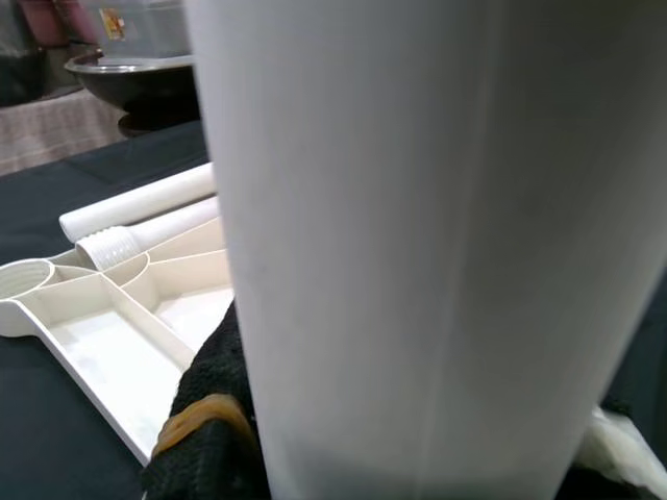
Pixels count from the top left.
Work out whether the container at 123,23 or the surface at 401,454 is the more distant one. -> container at 123,23
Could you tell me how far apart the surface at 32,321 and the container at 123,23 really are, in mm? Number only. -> 770
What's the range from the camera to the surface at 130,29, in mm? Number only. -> 836
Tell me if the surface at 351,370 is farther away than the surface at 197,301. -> No
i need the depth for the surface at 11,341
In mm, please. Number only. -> 309
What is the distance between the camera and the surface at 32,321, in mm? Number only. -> 288
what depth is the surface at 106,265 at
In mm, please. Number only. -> 327
